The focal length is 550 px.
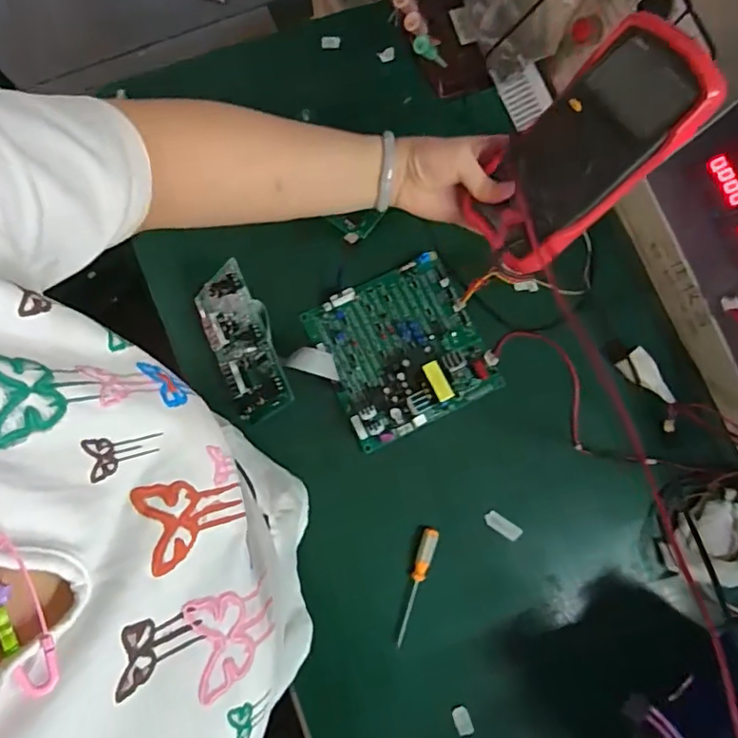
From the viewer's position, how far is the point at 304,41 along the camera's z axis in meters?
0.702

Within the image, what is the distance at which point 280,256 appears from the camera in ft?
2.184

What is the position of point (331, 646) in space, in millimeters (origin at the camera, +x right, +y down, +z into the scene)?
(-41, 300, 608)

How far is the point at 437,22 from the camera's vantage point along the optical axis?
2.183ft

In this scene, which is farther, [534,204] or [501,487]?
[501,487]

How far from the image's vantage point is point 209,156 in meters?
0.395

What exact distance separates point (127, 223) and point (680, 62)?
393 mm

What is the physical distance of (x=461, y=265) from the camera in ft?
2.343

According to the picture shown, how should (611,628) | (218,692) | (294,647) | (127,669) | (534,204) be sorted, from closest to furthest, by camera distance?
(127,669)
(218,692)
(534,204)
(294,647)
(611,628)

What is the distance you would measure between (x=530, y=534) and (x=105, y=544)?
1.607ft

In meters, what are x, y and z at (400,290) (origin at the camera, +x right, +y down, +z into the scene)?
(0.037, -0.093, 0.648)

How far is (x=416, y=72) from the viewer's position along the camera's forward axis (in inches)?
26.70

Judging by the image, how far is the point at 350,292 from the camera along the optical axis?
0.638m

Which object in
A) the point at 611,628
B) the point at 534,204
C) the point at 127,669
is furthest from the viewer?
the point at 611,628

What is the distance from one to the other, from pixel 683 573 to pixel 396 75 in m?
0.663

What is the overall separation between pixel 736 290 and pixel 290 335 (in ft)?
1.587

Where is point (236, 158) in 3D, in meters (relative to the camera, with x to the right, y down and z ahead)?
(-0.097, -0.155, 0.401)

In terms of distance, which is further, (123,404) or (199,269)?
(199,269)

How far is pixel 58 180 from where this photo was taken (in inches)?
11.39

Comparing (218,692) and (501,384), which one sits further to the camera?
(501,384)

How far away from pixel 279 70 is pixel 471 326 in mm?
425

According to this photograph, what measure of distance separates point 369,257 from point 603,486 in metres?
0.379

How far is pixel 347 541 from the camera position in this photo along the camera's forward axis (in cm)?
62.4
